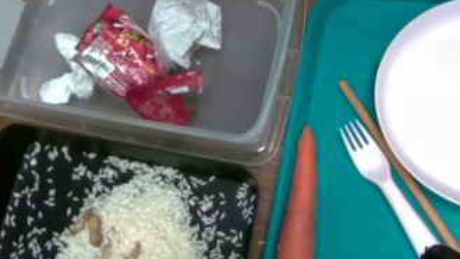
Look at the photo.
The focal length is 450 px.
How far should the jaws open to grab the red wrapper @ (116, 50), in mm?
That'd be about 77 millimeters.
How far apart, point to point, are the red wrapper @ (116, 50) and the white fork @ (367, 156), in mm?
Just about 243 millimeters.
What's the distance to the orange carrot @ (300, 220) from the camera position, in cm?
Estimated at 36.8 centimeters.
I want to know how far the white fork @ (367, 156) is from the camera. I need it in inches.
The depth is 15.1 inches.
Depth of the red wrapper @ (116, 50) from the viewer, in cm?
Around 42.3 centimeters.
